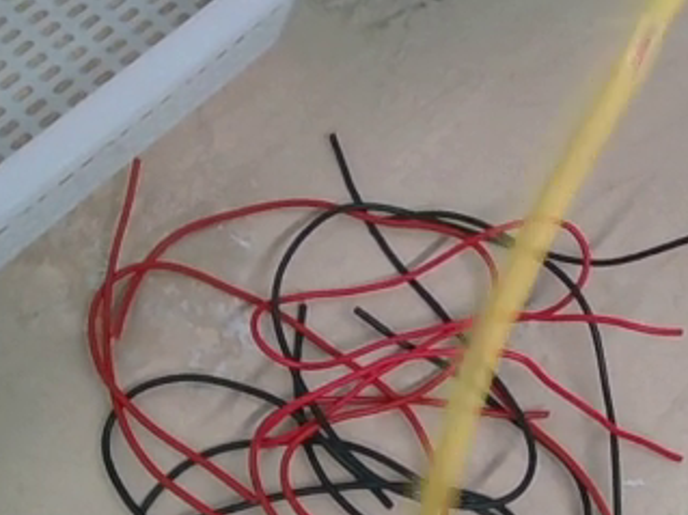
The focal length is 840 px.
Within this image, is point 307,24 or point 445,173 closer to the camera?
point 445,173

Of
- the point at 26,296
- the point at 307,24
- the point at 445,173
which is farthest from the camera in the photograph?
the point at 307,24

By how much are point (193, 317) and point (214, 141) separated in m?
0.087

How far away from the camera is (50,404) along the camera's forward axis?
35.5 centimetres

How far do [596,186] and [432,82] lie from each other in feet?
0.313

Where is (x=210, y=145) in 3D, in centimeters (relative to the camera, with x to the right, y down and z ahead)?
(-6.2, -5.2, 40.2)

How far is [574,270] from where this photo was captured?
0.382 meters

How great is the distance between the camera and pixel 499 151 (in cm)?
40.4

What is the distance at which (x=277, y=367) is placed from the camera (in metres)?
0.363

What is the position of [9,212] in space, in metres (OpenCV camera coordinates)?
(-0.106, -0.014, 0.278)

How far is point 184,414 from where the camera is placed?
0.355 m

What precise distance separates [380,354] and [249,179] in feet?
0.337

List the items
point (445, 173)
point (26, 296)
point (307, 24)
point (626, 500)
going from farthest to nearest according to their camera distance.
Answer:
point (307, 24)
point (445, 173)
point (26, 296)
point (626, 500)

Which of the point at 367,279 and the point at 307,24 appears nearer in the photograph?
the point at 367,279

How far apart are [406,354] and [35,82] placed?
215 millimetres

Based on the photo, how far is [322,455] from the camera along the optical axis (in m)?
0.348

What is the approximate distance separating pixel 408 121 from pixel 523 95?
2.36 inches

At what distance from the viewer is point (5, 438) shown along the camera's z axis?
350mm

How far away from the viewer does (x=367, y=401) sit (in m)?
0.355

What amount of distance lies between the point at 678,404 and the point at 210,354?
206 millimetres

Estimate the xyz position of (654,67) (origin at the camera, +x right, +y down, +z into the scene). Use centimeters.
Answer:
(16.0, -9.8, 42.4)

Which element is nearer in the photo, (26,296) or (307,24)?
(26,296)

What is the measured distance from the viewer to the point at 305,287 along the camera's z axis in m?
0.377
